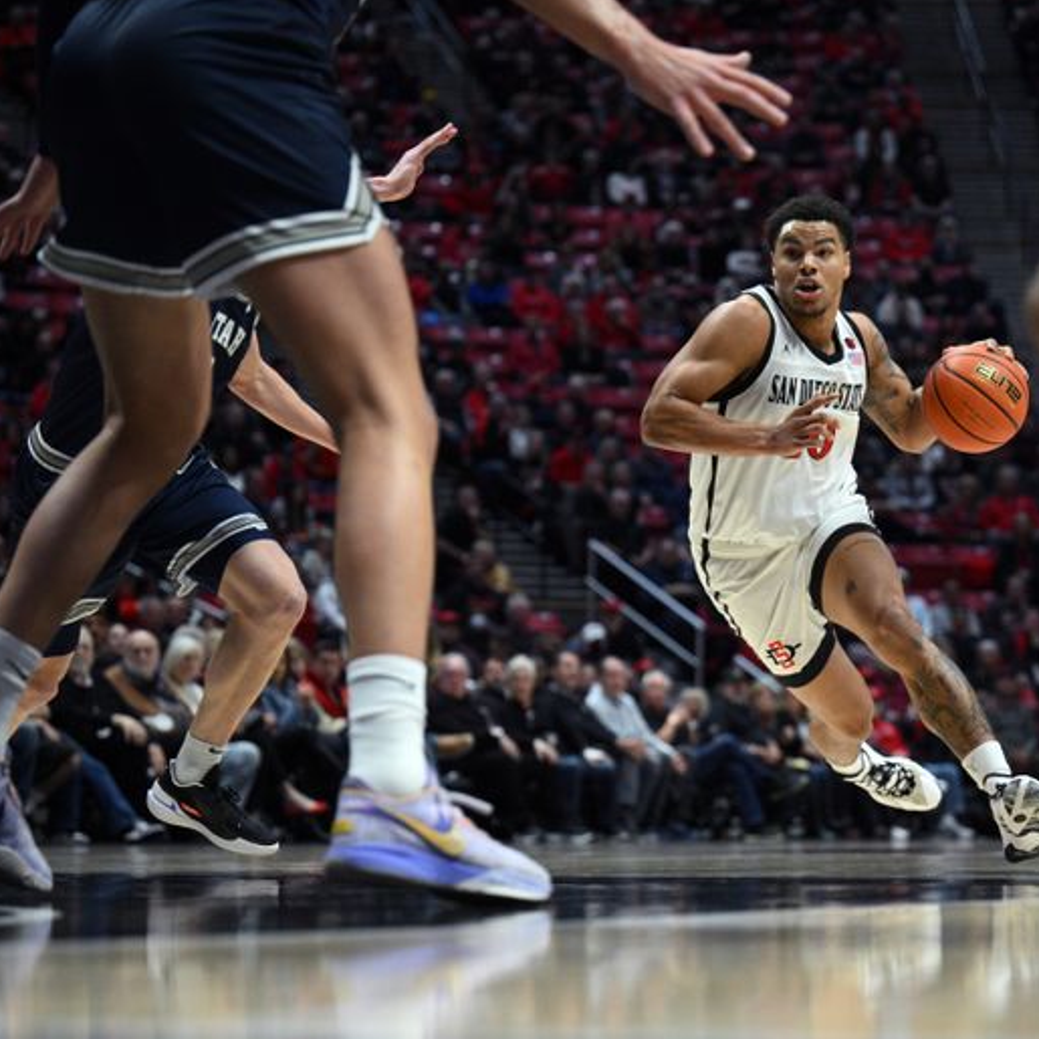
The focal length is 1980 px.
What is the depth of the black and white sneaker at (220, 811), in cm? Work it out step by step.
Edges: (150, 787), (279, 843)
Real size parallel to the image plane ≈ 40.5 cm
Apparent size = √((279 − 150)² + (843 − 787)²) = 141 px
Distance = focal length × real size ÷ apparent size = 1980 × 40.5 ÷ 141 = 568.7 cm
